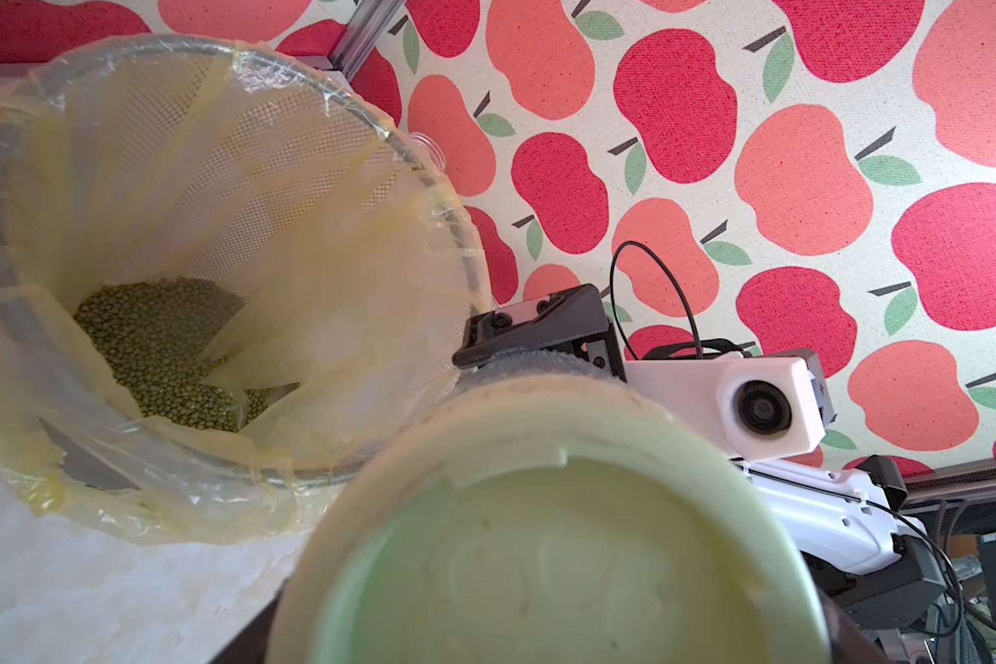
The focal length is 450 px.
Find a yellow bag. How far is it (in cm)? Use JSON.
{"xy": [168, 155], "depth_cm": 26.3}
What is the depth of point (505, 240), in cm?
78.1
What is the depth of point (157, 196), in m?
0.285
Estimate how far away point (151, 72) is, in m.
0.219
